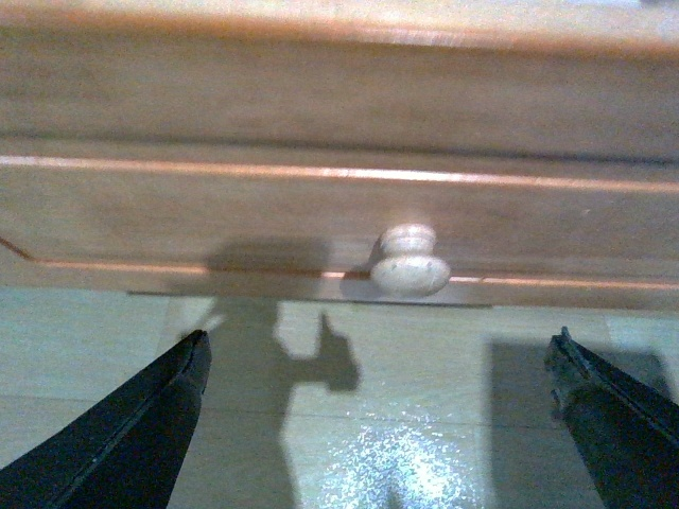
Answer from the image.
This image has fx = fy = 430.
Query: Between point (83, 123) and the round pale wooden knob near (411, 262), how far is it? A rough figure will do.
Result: ~0.08 m
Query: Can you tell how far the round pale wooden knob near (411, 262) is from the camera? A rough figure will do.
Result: ~0.12 m
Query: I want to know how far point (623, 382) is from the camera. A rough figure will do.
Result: ~0.08 m
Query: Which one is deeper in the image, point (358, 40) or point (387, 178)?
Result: point (387, 178)
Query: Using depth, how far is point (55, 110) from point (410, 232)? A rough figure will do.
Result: ~0.09 m
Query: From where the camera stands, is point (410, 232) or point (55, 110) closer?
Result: point (55, 110)
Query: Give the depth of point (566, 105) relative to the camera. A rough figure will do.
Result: ~0.08 m
